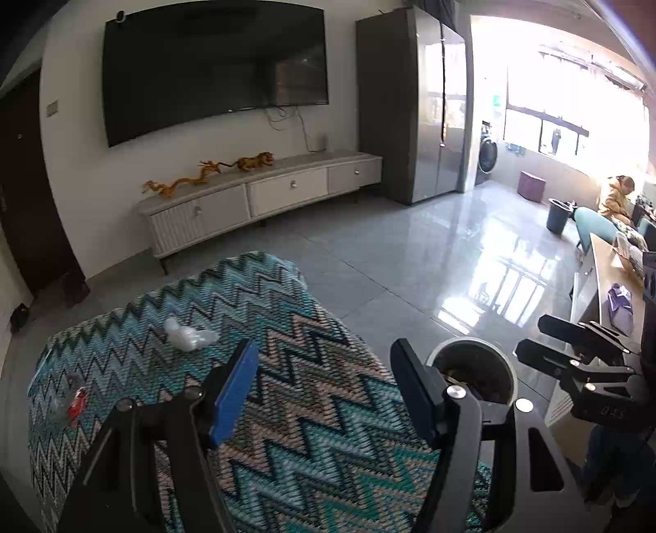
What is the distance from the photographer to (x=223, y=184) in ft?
4.21

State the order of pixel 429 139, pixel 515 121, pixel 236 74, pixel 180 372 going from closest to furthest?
pixel 180 372 → pixel 236 74 → pixel 429 139 → pixel 515 121

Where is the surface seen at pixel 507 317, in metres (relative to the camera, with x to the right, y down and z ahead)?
(0.850, 0.191, 0.937)

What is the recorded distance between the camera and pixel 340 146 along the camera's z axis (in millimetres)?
1987

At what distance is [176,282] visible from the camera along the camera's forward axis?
422mm

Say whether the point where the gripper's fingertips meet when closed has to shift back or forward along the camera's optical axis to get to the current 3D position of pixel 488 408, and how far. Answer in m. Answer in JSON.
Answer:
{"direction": "back", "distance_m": 0.065}

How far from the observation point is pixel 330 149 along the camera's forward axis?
188.6cm

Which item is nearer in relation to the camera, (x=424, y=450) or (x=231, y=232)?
(x=424, y=450)

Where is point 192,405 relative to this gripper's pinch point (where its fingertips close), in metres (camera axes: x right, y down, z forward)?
(-0.042, 0.006, -0.066)

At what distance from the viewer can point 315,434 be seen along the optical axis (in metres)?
0.22

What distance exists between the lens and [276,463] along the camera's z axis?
196mm

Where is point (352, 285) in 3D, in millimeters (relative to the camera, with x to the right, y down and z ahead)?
(130, 43, 1167)

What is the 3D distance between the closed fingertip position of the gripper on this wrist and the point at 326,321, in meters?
0.22

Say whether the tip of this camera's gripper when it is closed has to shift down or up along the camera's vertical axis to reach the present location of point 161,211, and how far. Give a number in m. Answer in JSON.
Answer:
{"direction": "up", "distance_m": 0.377}

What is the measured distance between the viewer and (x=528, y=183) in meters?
2.37

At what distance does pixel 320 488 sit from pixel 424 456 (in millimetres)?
107

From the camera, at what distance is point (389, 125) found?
172.7 cm

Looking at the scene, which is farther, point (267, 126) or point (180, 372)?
point (267, 126)

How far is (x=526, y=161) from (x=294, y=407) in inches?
163.43

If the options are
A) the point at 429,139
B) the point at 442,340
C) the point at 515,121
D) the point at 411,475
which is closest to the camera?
the point at 411,475

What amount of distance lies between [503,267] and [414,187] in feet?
3.19

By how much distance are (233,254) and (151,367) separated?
3.946 feet

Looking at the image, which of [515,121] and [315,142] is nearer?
[315,142]

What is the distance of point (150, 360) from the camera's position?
0.944 feet

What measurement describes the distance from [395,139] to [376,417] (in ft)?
6.68

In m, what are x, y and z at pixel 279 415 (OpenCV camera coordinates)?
(-0.050, 0.151, 0.240)

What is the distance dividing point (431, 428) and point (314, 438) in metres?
0.20
